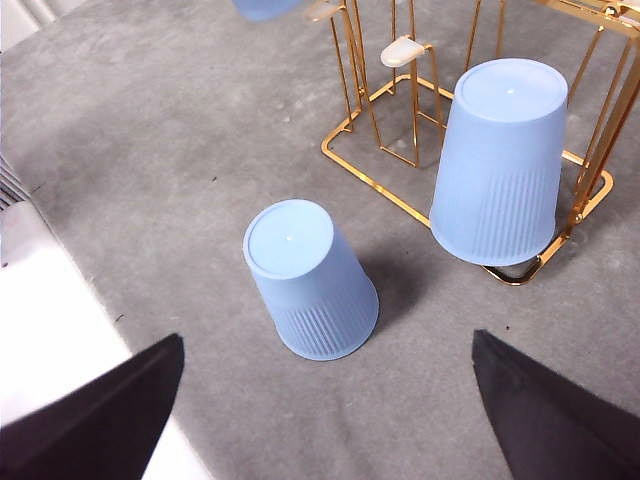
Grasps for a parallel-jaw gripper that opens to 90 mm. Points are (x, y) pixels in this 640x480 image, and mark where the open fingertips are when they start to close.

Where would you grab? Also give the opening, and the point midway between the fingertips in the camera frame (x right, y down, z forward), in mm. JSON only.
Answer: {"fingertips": [[426, 139], [585, 134]], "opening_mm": 85, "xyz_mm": [100, -58, 260]}

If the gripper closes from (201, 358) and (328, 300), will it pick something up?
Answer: No

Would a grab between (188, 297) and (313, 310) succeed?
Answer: No

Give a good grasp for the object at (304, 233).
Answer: [[248, 305], [364, 241]]

